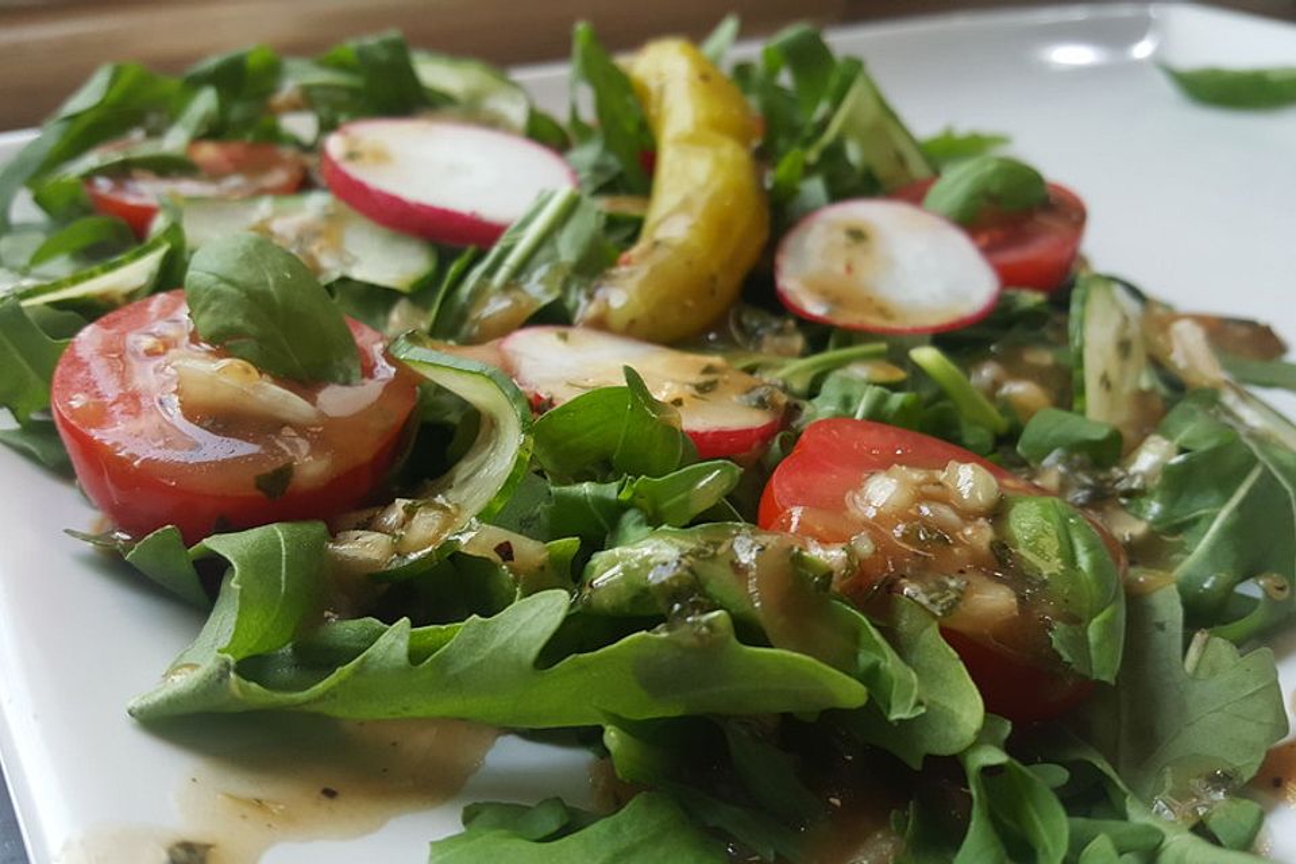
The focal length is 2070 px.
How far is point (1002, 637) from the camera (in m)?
0.207
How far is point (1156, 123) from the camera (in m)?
0.354
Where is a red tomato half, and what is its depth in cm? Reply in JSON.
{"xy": [220, 435], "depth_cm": 21.5}
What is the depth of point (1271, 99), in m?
0.351
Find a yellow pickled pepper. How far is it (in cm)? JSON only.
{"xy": [687, 201], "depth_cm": 26.6}
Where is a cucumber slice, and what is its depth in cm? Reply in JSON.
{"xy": [316, 235], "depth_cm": 27.0}
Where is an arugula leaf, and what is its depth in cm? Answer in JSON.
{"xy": [475, 664], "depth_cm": 19.7}
